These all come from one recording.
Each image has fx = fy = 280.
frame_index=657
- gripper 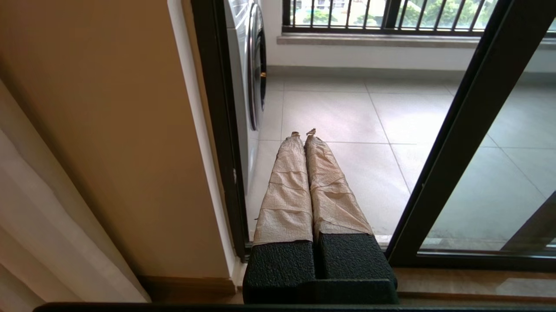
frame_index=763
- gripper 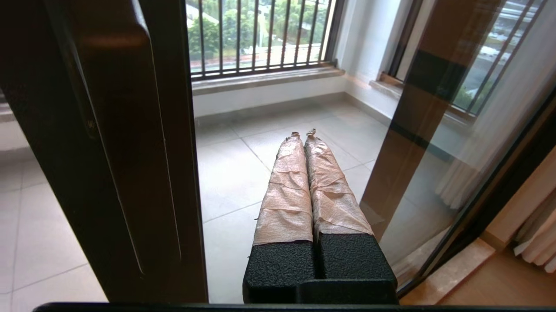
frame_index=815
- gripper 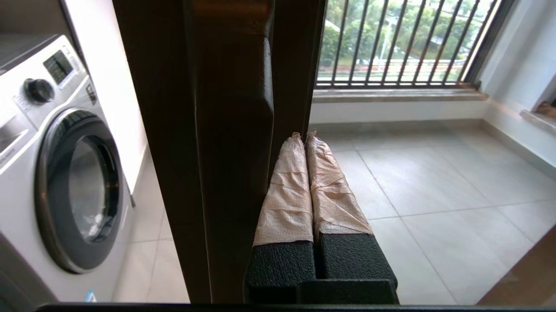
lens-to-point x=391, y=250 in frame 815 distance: 118.1 centimetres
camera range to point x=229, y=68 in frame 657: 42.9 centimetres
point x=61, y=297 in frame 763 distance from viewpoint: 88.9 centimetres
